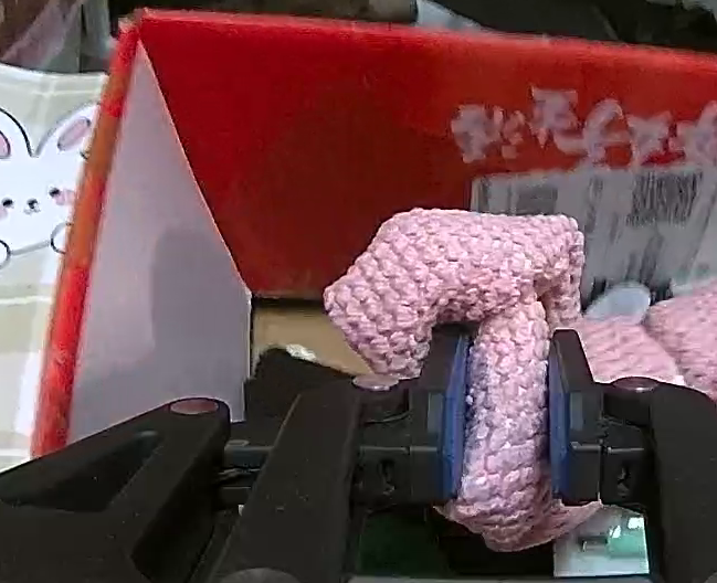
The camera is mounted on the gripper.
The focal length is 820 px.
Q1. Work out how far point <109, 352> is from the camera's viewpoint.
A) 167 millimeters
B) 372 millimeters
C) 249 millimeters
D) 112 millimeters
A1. A) 167 millimeters

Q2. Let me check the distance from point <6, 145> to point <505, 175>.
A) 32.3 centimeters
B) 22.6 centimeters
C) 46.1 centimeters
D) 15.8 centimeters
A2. B) 22.6 centimeters

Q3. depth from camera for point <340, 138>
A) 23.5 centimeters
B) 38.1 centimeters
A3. A) 23.5 centimeters

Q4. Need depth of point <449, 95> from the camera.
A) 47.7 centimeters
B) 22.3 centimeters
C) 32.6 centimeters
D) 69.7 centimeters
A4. B) 22.3 centimeters

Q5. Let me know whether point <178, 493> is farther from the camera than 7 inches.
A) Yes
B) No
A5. B) No

